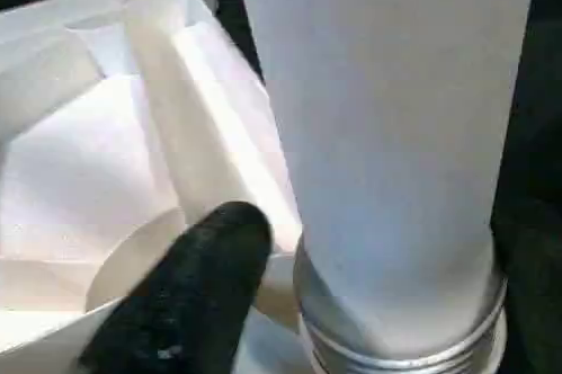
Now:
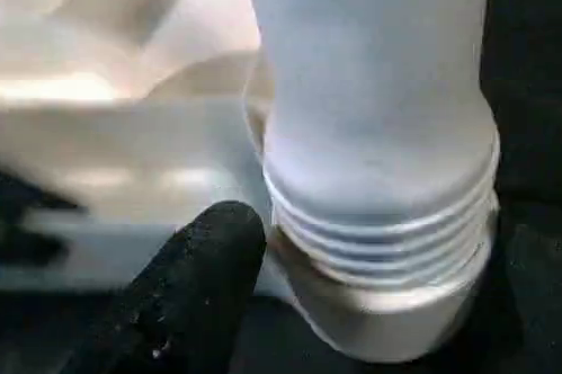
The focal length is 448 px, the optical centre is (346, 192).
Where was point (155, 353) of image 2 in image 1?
on the gripper
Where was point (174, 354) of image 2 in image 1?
on the gripper
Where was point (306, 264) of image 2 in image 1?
on the gripper
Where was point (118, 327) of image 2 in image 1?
on the gripper
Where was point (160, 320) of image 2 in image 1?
on the gripper
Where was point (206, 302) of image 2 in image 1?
on the gripper
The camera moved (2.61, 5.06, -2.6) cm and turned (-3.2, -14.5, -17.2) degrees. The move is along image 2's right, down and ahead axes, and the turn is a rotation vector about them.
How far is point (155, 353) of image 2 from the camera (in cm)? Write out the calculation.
Match in image 1: it moves with the camera, so can't triangulate
Estimated depth ≈ 6.2 cm
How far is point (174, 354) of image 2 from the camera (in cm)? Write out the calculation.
Match in image 1: it moves with the camera, so can't triangulate
Estimated depth ≈ 6.5 cm
